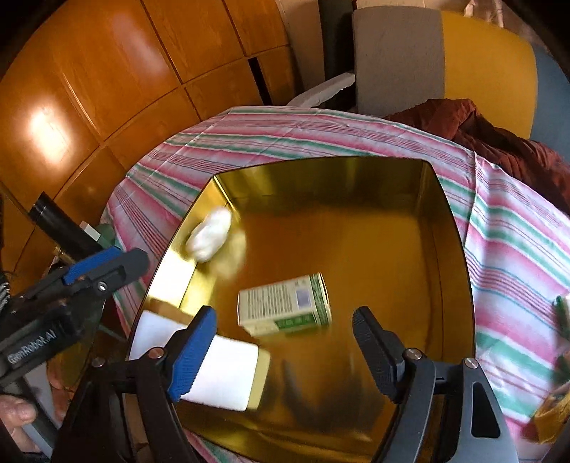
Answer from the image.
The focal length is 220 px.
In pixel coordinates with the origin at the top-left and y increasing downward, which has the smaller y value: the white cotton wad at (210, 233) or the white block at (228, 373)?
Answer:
the white cotton wad
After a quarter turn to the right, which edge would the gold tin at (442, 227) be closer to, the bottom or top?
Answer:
bottom
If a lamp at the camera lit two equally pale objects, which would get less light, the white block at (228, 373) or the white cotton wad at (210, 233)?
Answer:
the white cotton wad
